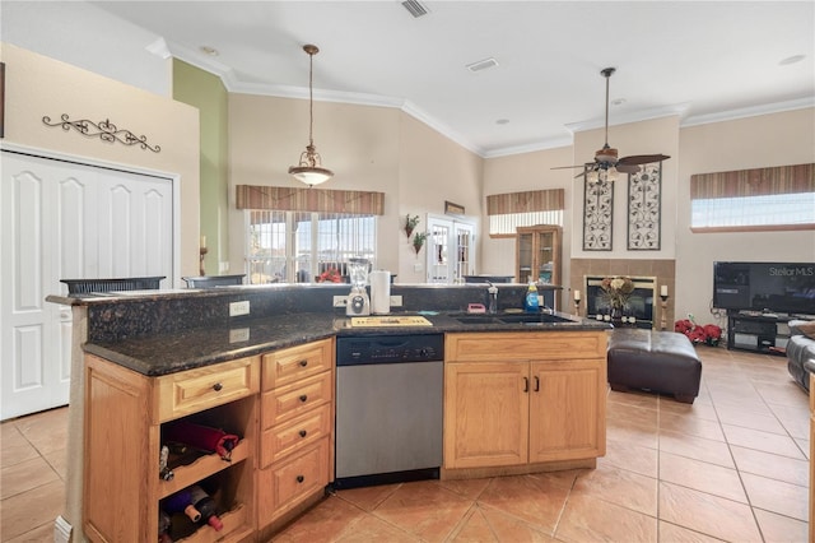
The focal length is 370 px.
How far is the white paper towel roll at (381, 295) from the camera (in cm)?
245.5
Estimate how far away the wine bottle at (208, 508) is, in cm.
150.8
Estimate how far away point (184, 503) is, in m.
1.461
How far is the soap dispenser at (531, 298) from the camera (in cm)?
265.6
